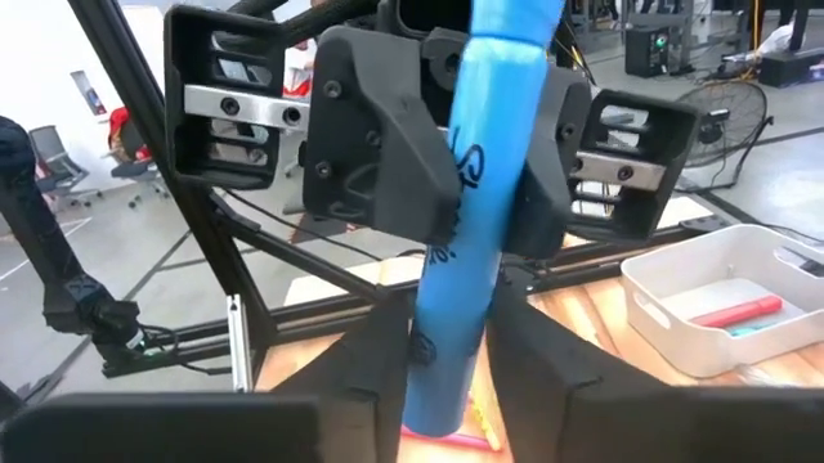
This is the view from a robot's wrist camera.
| fingertip offset to the light blue marker at pixel (502, 75) | right 0.7 centimetres / up 5.6 centimetres / back 1.3 centimetres |
